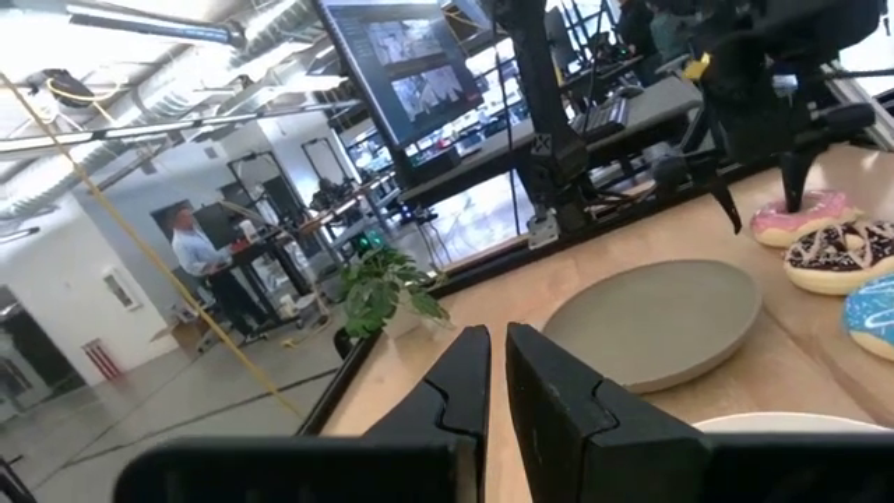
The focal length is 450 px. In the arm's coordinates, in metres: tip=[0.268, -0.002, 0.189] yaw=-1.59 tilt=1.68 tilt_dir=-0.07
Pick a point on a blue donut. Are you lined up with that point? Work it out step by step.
Blue donut: at (870, 301)
Spot straight below the gripper: below the image
Error right in the image ≈ 0.220 m
Error up in the image ≈ 0.181 m
Image right, in the arm's axes = (cos(yaw), sin(yaw)) = (cos(-1.59), sin(-1.59)) = (-0.019, -1.000)
Image up, in the arm's axes = (-sin(yaw), cos(yaw)) = (1.000, -0.019)
Move = error right · image right + error up · image up = 0.220 · (-0.019, -1.000) + 0.181 · (1.000, -0.019) = (0.177, -0.223) m
New position = tip + move = (0.268, -0.002) + (0.177, -0.223) = (0.445, -0.225) m
Distance to move = √(0.177² + (-0.223)²) = 0.285 m
Lined up (within 0.02 m)? 0.285 ≥ 0.02, so no
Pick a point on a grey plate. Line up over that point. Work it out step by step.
Grey plate: at (653, 326)
Spot straight below the gripper: below the image
Error right in the image ≈ 0.110 m
Error up in the image ≈ 0.294 m
Image right, in the arm's axes = (cos(yaw), sin(yaw)) = (cos(-1.59), sin(-1.59)) = (-0.019, -1.000)
Image up, in the arm's axes = (-sin(yaw), cos(yaw)) = (1.000, -0.019)
Move = error right · image right + error up · image up = 0.110 · (-0.019, -1.000) + 0.294 · (1.000, -0.019) = (0.292, -0.116) m
New position = tip + move = (0.268, -0.002) + (0.292, -0.116) = (0.560, -0.118) m
Distance to move = √(0.292² + (-0.116)²) = 0.314 m
Already lined up (within 0.02 m)? 0.314 ≥ 0.02, so no
